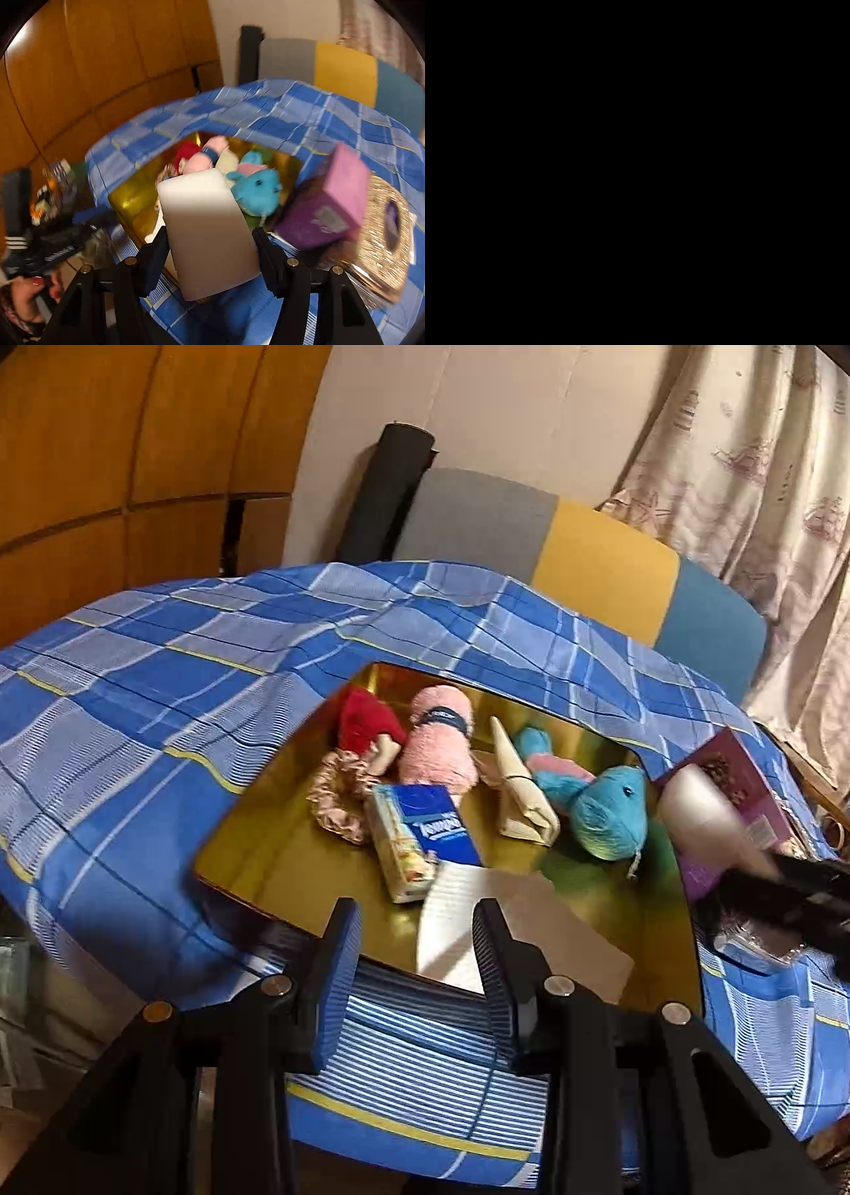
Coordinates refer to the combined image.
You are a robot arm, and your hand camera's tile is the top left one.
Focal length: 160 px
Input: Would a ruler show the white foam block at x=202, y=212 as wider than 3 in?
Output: Nope
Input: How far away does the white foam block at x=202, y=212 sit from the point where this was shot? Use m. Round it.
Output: 0.12
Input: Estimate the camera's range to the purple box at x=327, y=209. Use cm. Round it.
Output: 12
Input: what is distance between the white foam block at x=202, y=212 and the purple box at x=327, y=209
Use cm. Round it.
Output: 11
